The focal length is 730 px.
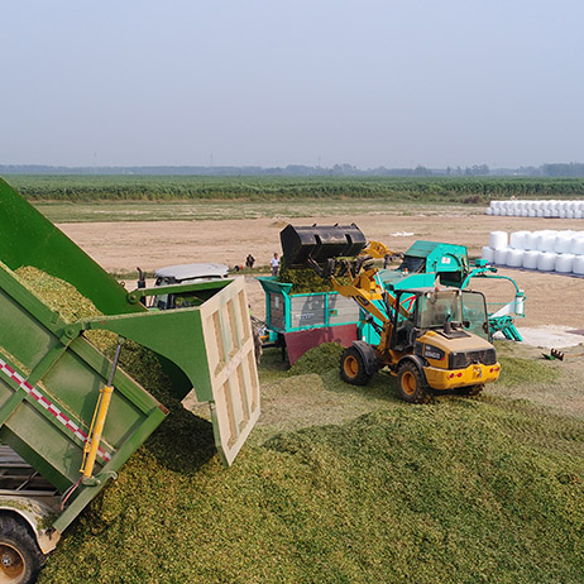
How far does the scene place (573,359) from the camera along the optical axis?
581 inches

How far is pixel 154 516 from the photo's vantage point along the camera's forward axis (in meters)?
5.94

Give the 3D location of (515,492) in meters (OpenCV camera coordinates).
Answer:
(2.24, 2.01, 7.39)

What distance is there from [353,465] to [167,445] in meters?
2.12

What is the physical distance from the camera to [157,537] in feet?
19.0

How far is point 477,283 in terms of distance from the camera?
22.9m

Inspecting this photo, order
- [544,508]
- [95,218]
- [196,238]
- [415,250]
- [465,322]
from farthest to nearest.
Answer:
[95,218], [196,238], [415,250], [465,322], [544,508]

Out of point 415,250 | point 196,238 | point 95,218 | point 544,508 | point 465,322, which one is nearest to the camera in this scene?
point 544,508

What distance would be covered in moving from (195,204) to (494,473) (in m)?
65.9

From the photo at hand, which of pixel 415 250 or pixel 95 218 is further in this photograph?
pixel 95 218

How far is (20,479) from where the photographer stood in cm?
669

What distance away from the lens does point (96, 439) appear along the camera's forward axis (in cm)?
564

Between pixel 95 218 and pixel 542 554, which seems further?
pixel 95 218

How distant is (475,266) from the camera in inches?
620

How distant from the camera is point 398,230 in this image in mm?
40638

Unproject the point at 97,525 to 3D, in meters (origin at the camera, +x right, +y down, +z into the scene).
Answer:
(-1.57, 1.89, 5.91)

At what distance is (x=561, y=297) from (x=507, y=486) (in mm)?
15195

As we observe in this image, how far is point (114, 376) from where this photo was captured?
573cm

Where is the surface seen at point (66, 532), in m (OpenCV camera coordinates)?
(-1.87, 1.99, 6.03)

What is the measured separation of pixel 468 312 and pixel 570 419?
232 centimetres

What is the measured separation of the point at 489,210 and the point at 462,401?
43.8 m

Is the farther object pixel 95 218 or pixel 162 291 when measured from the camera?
pixel 95 218

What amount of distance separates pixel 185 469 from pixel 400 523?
209cm
